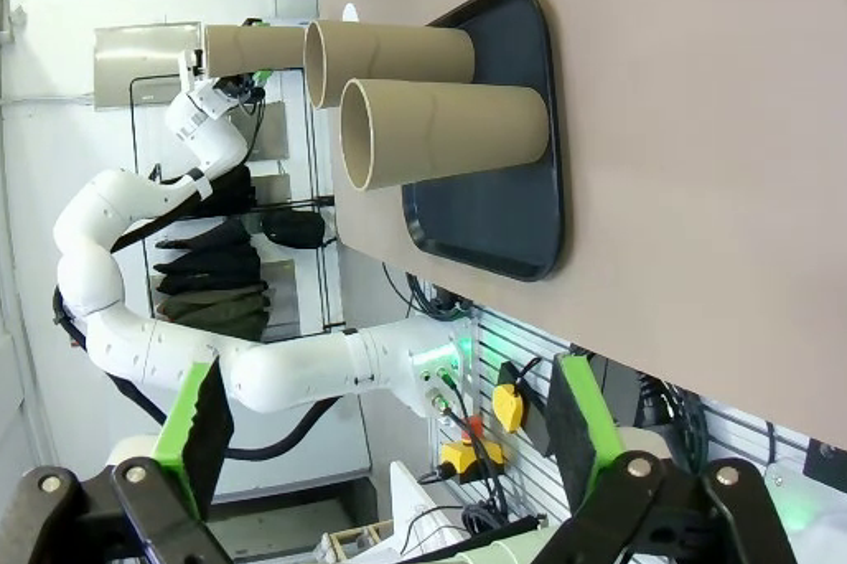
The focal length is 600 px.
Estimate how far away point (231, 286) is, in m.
3.936
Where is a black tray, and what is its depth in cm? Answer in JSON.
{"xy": [495, 220], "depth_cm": 58.5}
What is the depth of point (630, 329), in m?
0.405
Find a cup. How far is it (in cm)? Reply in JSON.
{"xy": [407, 132], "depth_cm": 42.8}
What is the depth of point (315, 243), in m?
4.079
